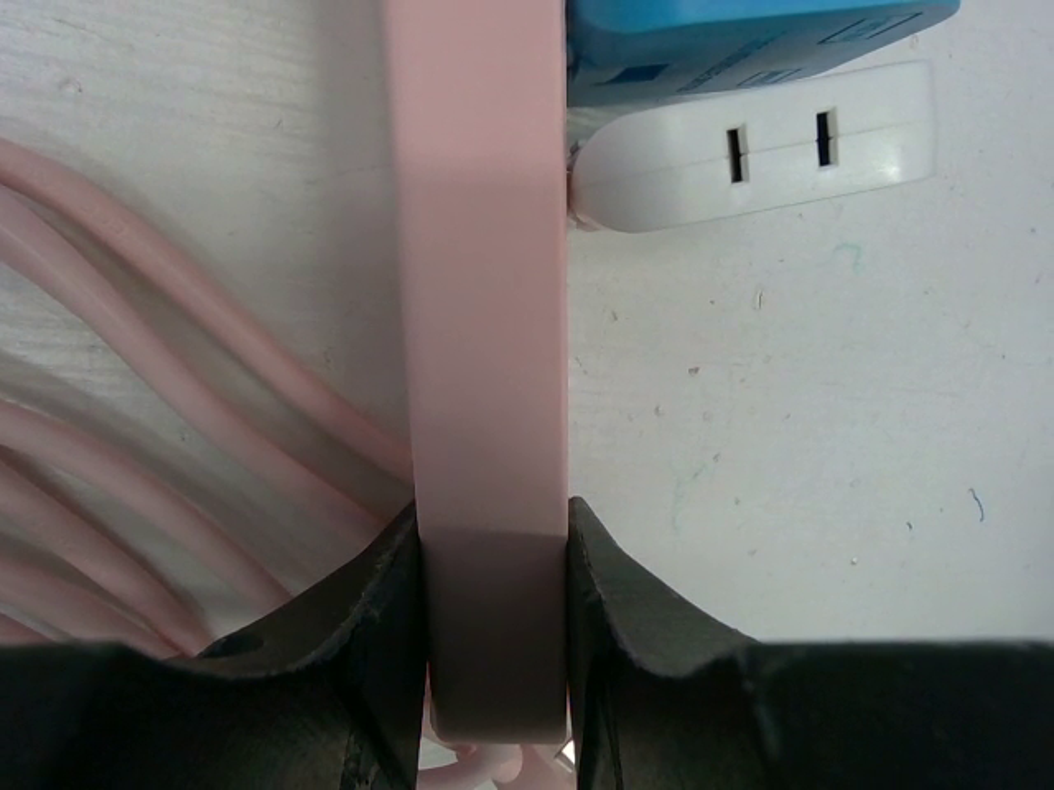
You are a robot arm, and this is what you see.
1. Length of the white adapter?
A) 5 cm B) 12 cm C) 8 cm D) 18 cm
A
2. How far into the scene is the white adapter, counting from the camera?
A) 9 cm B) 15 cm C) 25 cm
A
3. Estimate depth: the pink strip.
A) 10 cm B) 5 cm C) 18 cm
A
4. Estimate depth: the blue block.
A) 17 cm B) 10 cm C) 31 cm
B
